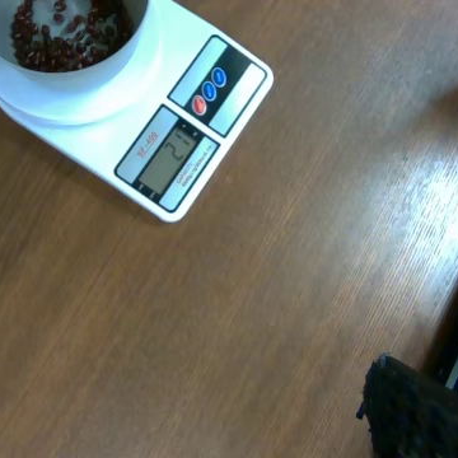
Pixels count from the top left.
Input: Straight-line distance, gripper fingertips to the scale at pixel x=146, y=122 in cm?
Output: 25.2 cm
